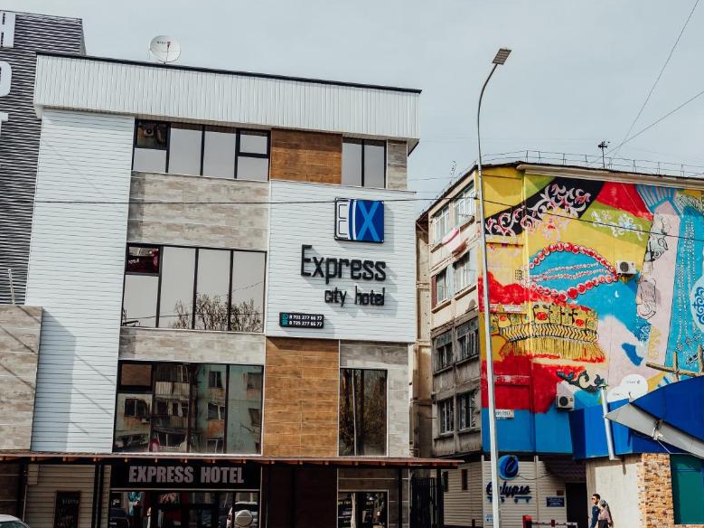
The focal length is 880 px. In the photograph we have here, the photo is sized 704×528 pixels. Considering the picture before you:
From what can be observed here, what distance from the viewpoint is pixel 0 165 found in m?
28.3

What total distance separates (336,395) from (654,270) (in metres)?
19.4

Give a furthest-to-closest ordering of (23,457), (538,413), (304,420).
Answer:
(538,413)
(304,420)
(23,457)

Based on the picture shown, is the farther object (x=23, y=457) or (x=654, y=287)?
(x=654, y=287)

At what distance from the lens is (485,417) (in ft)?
121

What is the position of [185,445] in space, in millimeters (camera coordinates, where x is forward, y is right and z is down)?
(26063, -4922, 5369)

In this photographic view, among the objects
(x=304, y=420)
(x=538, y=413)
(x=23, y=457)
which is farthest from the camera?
(x=538, y=413)

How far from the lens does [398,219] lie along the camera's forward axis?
29.0m

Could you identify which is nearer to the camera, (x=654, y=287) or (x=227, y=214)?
(x=227, y=214)

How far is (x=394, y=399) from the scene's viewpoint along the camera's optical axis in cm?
2765

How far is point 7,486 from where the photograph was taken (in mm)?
24591

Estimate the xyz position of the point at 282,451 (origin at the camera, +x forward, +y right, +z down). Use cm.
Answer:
(2632, -209, 563)

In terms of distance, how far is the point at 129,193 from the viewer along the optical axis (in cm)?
2762

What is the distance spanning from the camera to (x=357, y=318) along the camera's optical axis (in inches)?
1096

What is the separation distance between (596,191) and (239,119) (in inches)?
739

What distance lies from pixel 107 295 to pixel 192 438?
5.04 meters

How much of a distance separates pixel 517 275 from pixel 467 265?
2.70m

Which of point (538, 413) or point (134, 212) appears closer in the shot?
point (134, 212)

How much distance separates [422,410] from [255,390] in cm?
1862

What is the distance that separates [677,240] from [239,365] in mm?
23222

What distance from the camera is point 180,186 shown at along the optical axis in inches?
1103

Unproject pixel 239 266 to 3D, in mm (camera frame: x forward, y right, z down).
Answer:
(27754, -3558, 72)

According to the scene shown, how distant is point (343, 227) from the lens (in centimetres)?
2838
